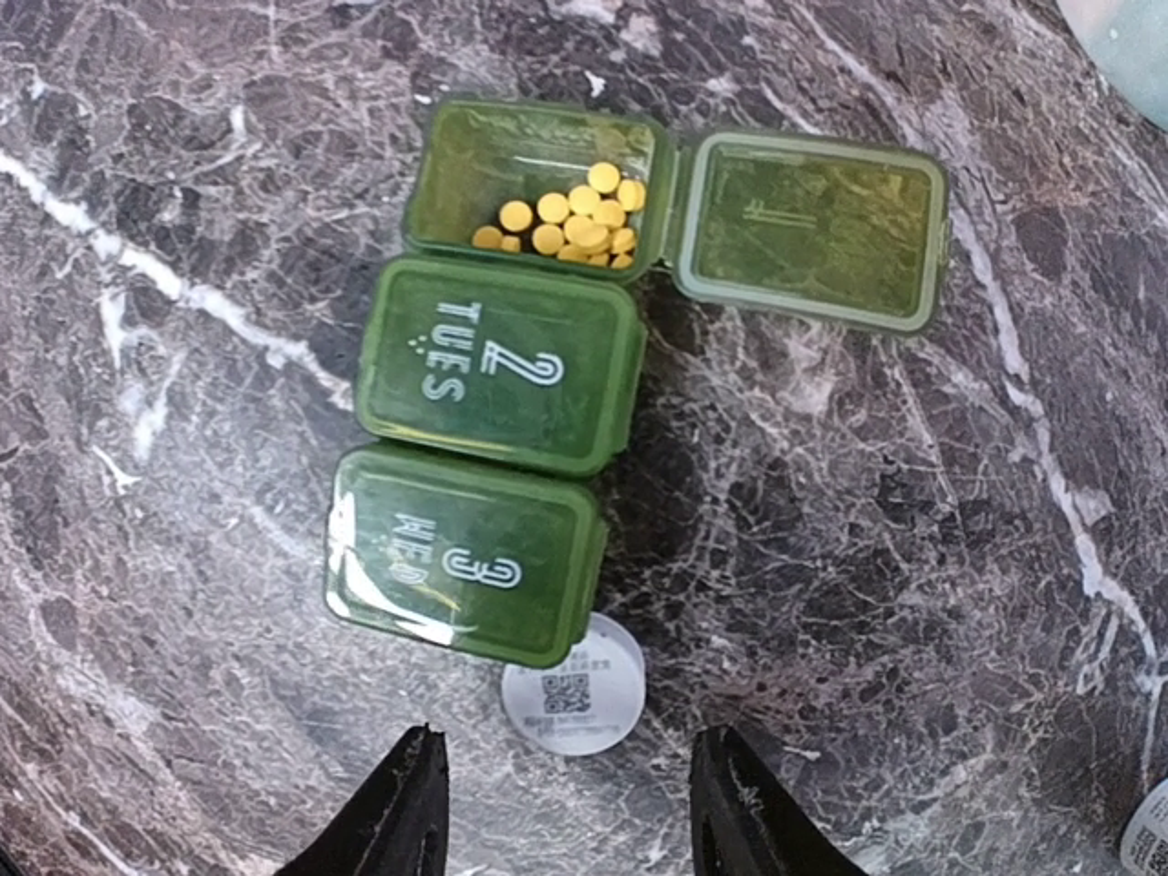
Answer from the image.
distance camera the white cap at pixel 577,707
0.103 m
